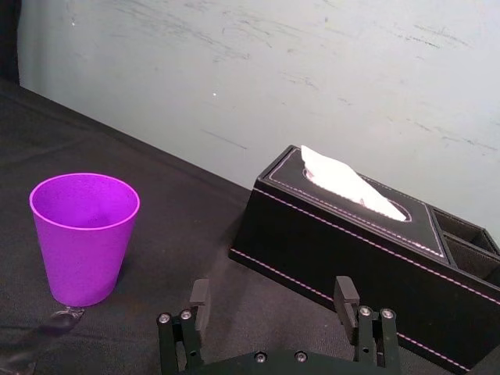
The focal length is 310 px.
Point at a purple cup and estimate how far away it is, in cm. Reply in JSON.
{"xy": [84, 235], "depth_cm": 17.7}
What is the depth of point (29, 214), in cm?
28.1
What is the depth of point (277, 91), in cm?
63.2
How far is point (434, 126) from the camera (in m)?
0.561
